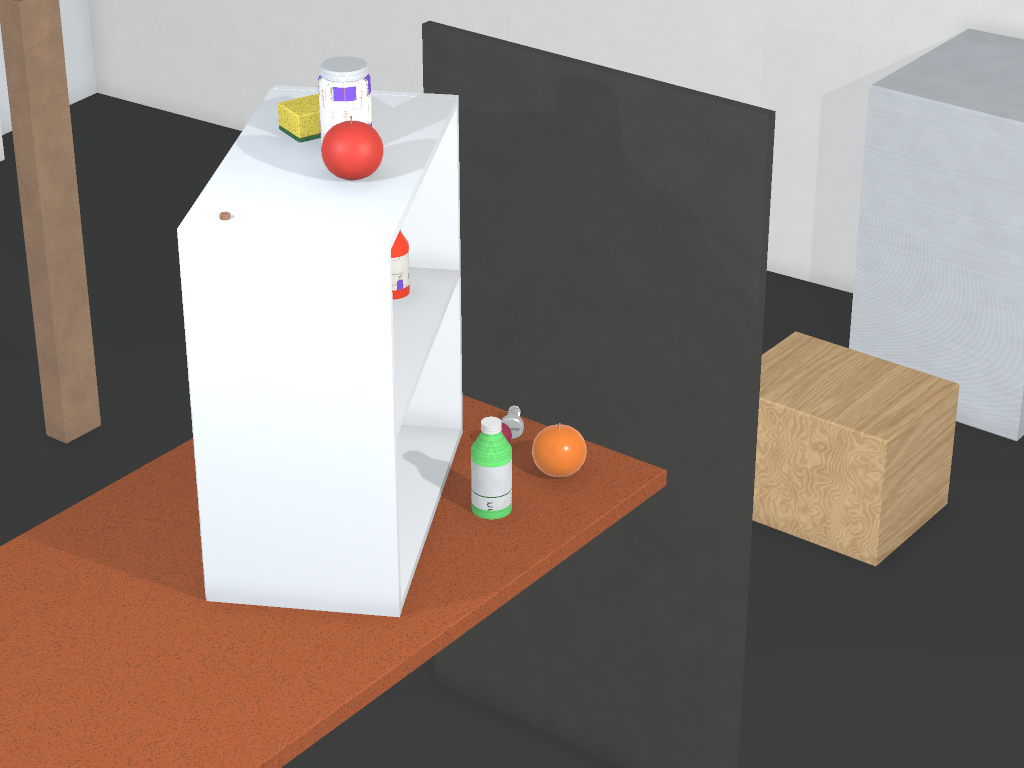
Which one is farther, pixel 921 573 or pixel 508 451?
pixel 921 573

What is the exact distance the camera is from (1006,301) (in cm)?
514.2

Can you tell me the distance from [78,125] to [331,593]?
13.368ft

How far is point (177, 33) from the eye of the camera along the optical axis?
6.918m

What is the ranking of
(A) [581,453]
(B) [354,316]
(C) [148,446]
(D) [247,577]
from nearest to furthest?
(B) [354,316], (D) [247,577], (A) [581,453], (C) [148,446]

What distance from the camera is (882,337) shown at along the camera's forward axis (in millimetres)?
5389

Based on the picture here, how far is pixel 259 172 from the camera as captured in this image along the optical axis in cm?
312.7

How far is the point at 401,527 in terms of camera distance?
3.374m

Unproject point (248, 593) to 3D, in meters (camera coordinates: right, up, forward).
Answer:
(-0.368, -0.293, 3.212)

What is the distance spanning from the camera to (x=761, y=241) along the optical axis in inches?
140.10

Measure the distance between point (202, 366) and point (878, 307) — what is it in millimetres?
2643

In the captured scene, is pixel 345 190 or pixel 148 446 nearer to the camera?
pixel 345 190

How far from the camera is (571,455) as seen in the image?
11.432ft

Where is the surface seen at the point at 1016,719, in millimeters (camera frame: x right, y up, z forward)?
(955, -635, 4346)

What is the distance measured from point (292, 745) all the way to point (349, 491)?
36.1 cm

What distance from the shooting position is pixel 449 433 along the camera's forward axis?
3619 millimetres

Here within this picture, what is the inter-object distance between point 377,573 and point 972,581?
1969 mm
